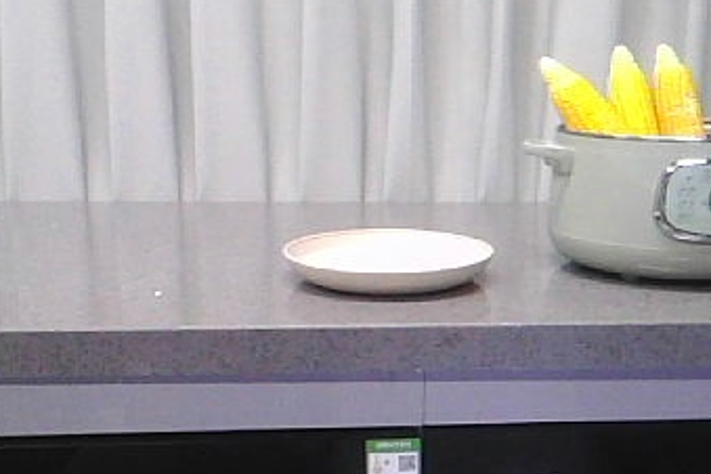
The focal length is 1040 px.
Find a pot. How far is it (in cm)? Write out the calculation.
Position in the image: (680, 208)
Endpoints: (678, 139), (678, 277)
Span in the image = 277 - 139 = 138 px
Real span ≈ 12.1 cm
Depth = focal length · real span / span in the image = 1040 · 12.1 / 138 = 91.2 cm
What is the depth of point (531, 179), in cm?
144.3
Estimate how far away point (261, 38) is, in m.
1.372
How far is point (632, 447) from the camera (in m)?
0.862
